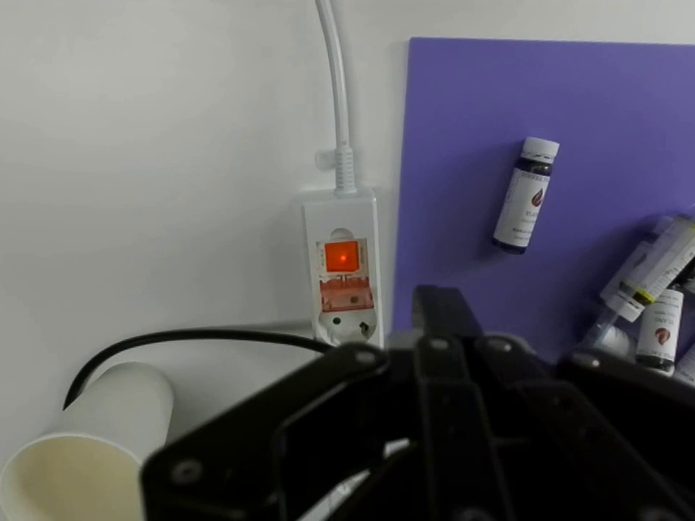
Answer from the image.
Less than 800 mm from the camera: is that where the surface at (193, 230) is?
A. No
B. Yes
B

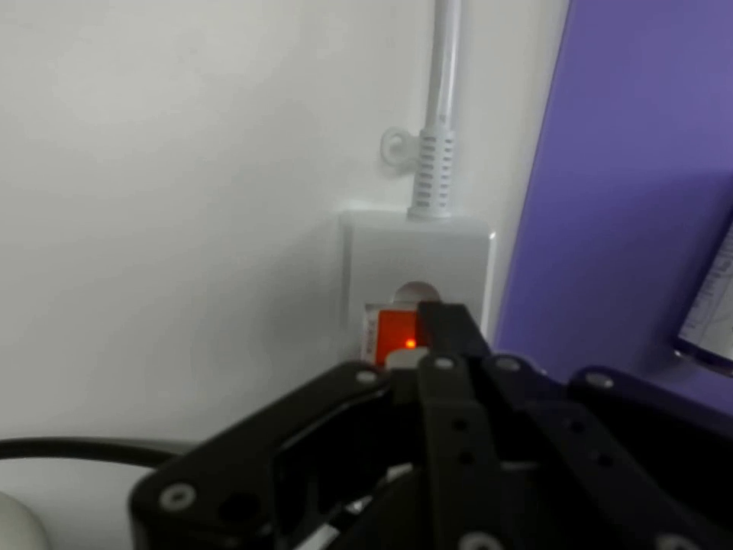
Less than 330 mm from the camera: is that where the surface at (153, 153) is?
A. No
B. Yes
B

